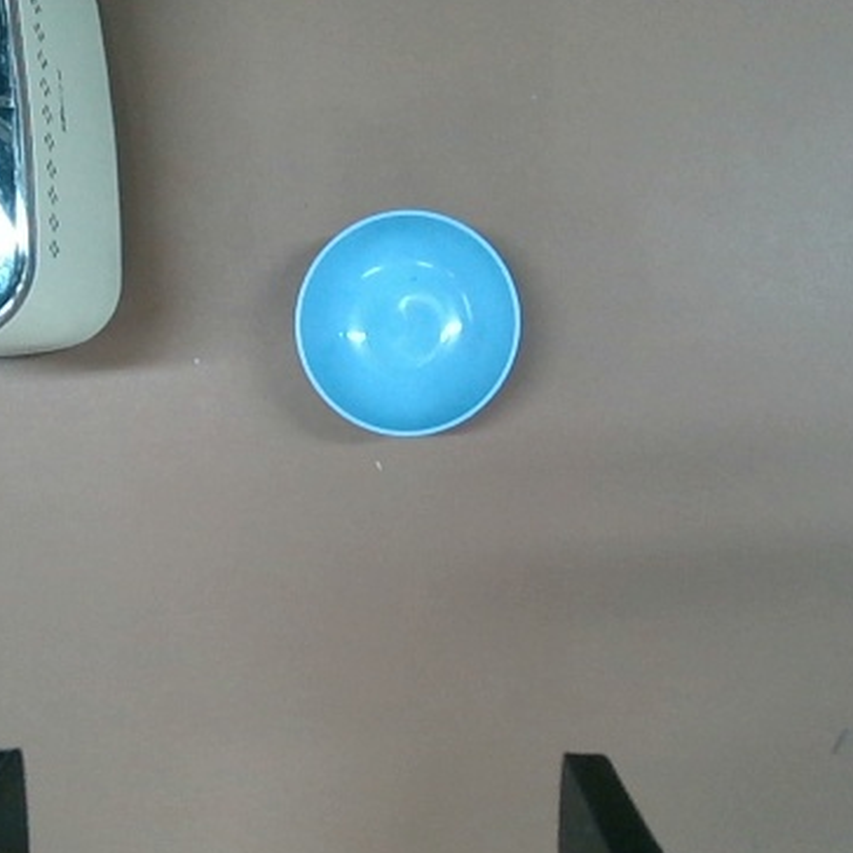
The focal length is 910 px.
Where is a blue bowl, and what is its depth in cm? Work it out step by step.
Position in the image: (408, 324)
Edge pixels: (296, 324), (521, 324)
Size in pixels = 521 - 296 = 225 px
Actual size ≈ 13.8 cm
Distance from the camera = focal length · actual size / size in pixels = 910 · 13.8 / 225 = 55.8 cm
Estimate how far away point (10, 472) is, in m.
0.617
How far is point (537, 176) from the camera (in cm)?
58.6
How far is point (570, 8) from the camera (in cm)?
57.2
